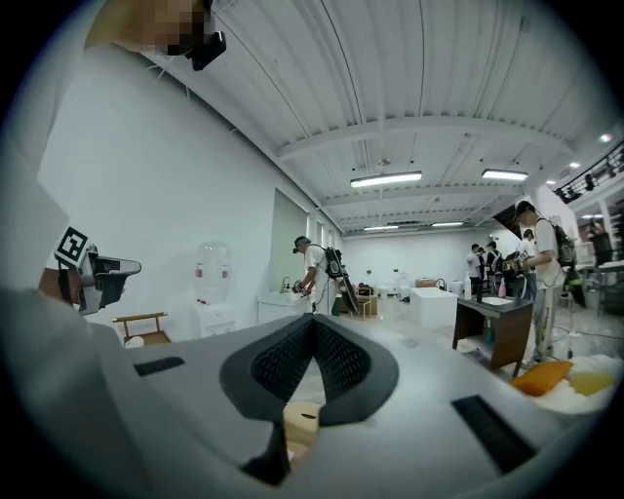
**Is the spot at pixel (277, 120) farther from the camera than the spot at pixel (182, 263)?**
yep

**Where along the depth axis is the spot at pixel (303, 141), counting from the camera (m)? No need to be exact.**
I'd say 1.9 m.

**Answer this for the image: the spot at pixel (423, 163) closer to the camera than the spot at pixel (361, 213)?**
yep

